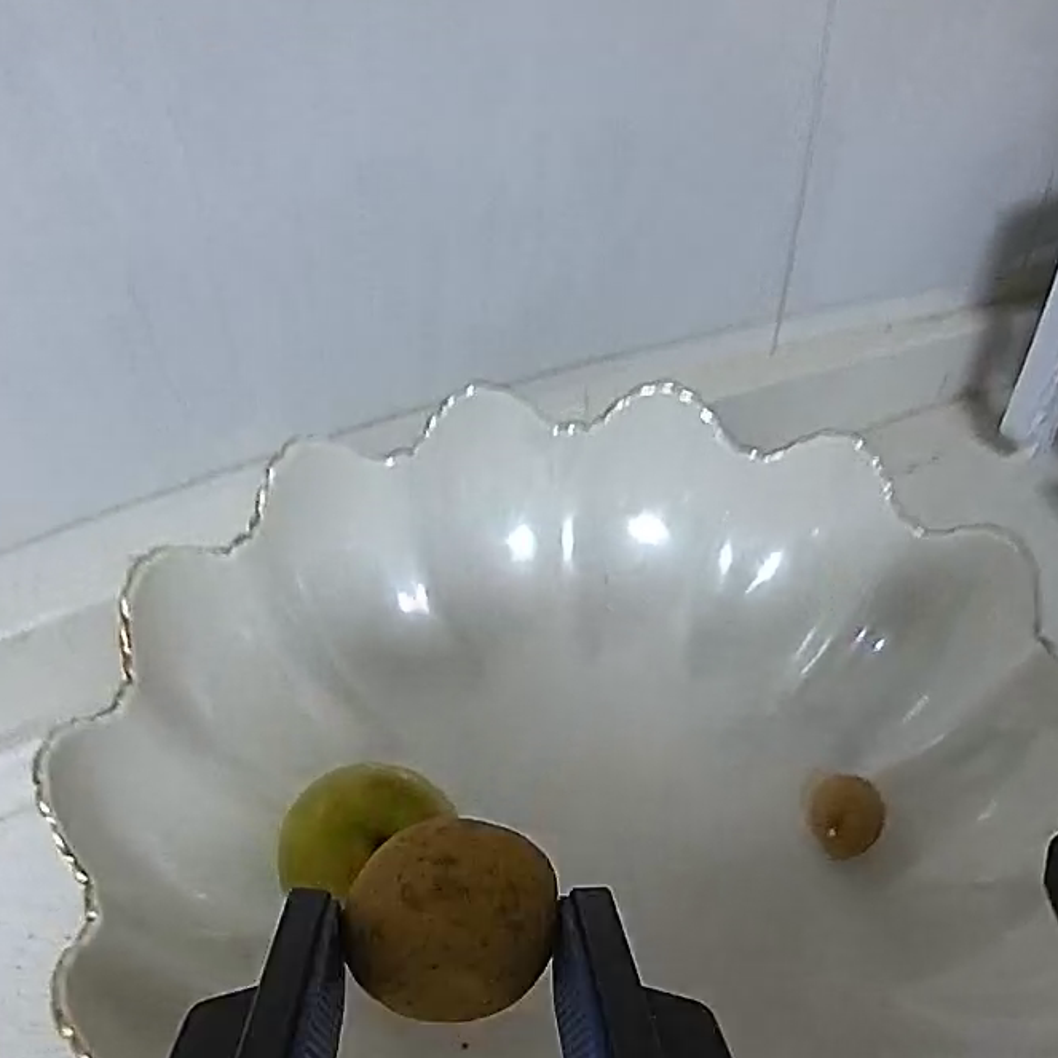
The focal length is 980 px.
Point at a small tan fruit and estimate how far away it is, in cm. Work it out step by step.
Position in the image: (453, 904)
Endpoints: (345, 919), (554, 919)
Size in the image = 554 - 345 = 209 px
Actual size: about 2.5 cm
Distance = focal length * actual size / size in the image = 980 * 2.5 / 209 = 11.7 cm
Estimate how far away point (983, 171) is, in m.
0.359
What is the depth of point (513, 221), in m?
0.283
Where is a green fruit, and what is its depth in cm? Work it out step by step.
Position in the image: (329, 832)
Endpoints: (280, 876), (413, 773)
Size in the image = sqrt((413 - 280)^2 + (876 - 773)^2) = 168 px
Actual size: about 4.1 cm
Distance = focal length * actual size / size in the image = 980 * 4.1 / 168 = 23.9 cm
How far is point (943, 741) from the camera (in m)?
0.270
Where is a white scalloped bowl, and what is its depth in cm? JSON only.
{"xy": [621, 629], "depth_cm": 31.8}
